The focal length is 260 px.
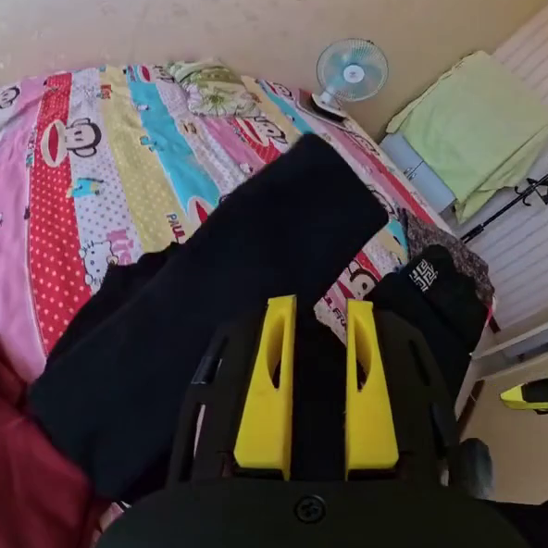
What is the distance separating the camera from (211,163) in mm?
682

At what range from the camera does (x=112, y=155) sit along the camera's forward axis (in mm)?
555

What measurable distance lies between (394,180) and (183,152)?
0.943 metres

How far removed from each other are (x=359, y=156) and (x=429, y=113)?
4.200 ft

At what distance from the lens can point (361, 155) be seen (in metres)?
1.132

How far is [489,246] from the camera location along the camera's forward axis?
1.883 metres

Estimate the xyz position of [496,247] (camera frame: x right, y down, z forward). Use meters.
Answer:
(2.019, -0.313, 1.828)

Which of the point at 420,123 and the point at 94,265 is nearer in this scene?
the point at 94,265

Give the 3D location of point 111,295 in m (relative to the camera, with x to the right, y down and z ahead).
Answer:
(-0.255, 0.027, 0.370)

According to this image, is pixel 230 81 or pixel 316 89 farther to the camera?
pixel 316 89

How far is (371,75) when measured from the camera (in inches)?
41.86

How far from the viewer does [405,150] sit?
193.1 centimetres

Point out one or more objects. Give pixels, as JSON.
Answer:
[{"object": "bed", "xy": [39, 157]}]

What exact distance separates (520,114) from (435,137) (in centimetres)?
74.5

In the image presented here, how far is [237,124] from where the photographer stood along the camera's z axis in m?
0.873

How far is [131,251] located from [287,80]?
1410 millimetres

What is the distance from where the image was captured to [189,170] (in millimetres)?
626

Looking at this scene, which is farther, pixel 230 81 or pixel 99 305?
pixel 230 81
